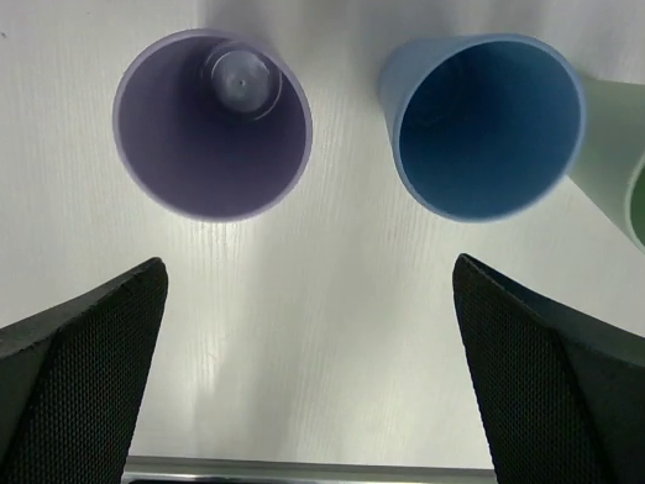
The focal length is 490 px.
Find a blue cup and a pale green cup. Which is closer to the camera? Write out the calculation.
Blue cup: pixel (483, 110), depth ≈ 29.7 cm
Pale green cup: pixel (638, 167), depth ≈ 22.6 cm
Comparison: 22.6 < 29.7
Closer: pale green cup
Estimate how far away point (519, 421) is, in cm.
10.0
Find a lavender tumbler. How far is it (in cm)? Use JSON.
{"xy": [214, 122], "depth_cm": 31.9}
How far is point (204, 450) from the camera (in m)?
0.475
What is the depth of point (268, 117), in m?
0.329
